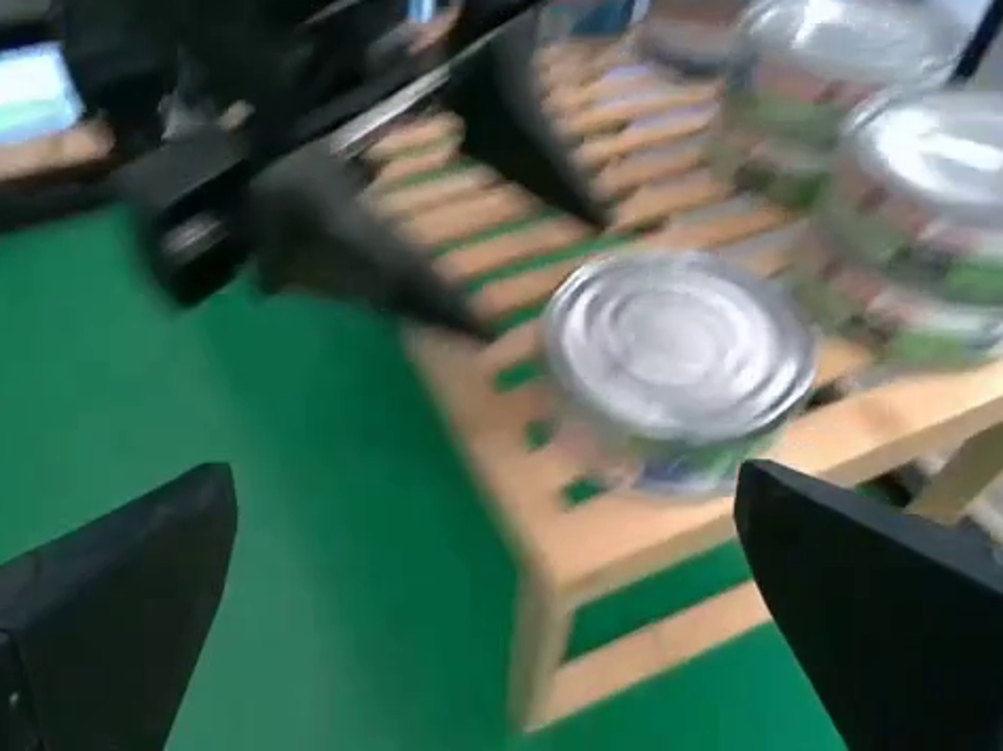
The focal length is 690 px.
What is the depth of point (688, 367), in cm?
21.3
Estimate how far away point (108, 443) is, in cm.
45.2
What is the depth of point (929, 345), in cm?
23.5
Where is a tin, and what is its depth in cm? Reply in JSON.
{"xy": [676, 339], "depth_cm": 22.0}
